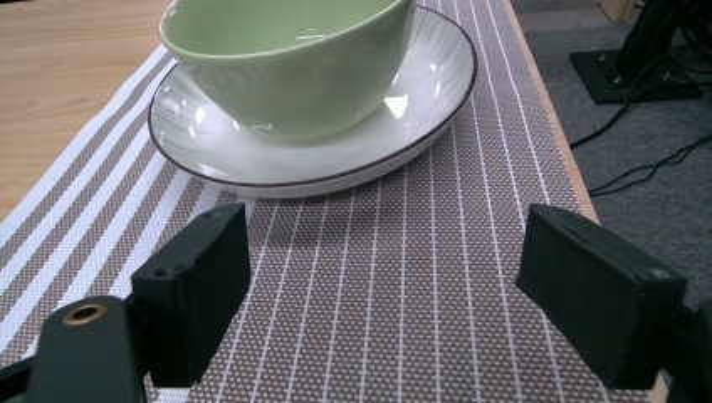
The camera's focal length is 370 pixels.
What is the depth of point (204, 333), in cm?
7.2
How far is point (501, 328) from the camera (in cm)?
13.2
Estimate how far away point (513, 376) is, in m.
0.122
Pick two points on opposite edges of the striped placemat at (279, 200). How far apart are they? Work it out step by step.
True size ~ 29.9 cm
Opposite edges: (24, 200), (575, 200)
Apparent size = 575 - 24 = 551 px
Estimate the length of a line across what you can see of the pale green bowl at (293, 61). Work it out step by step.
True size ~ 9.3 cm
Opposite edges: (183, 68), (397, 68)
Apparent size = 397 - 183 = 214 px
